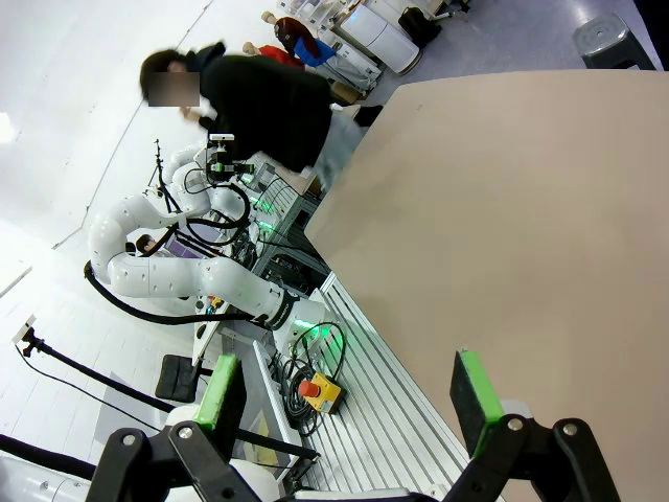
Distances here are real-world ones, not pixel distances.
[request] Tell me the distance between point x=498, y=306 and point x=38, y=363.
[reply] 293.0 cm
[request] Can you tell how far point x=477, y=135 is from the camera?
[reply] 69.3 cm
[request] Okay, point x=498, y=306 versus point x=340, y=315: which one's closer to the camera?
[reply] point x=498, y=306
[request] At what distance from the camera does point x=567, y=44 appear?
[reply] 182.1 cm
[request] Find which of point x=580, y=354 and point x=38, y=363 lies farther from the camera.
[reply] point x=38, y=363
